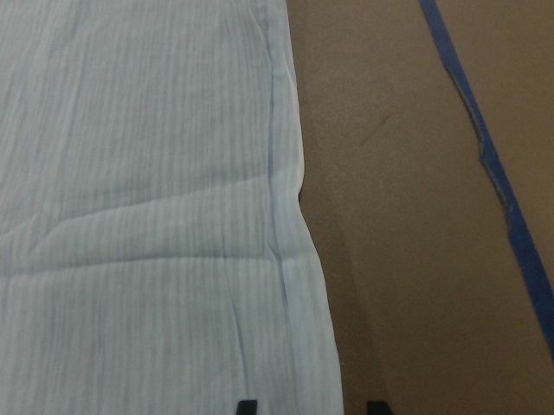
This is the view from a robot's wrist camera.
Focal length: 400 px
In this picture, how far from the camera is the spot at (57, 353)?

The camera is 175mm from the spot at (57, 353).

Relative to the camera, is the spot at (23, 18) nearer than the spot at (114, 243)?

no

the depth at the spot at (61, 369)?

Somewhere near 171mm.

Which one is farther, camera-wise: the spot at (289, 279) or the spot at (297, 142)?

That's the spot at (297, 142).

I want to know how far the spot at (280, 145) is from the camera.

Maybe 209mm.

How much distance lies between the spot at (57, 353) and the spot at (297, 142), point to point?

I get 148mm.

